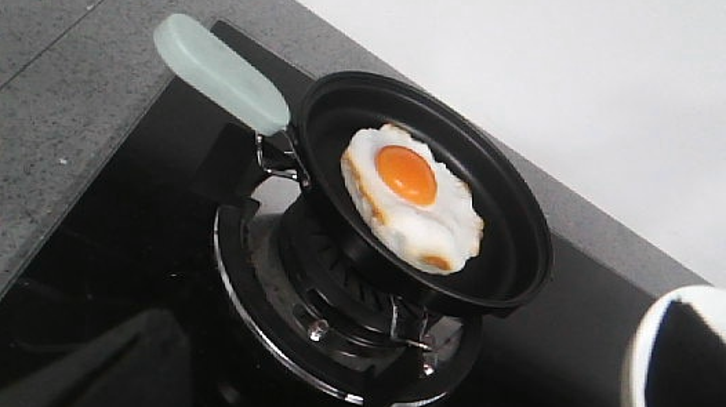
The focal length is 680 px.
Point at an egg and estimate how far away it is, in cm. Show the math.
Pixel: (406, 193)
Edges: (351, 140), (468, 258)
Size in the image = sqrt((468 - 351)^2 + (258 - 140)^2) = 166 px
Real size ≈ 9.1 cm
Depth = focal length * real size / size in the image = 680 * 9.1 / 166 = 37.3 cm
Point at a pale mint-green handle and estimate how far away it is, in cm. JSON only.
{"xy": [195, 54], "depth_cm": 26.1}
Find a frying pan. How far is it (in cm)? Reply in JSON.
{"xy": [501, 279], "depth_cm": 38.2}
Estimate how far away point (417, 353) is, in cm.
30.8
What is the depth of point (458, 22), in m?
0.589
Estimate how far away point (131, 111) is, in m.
0.390
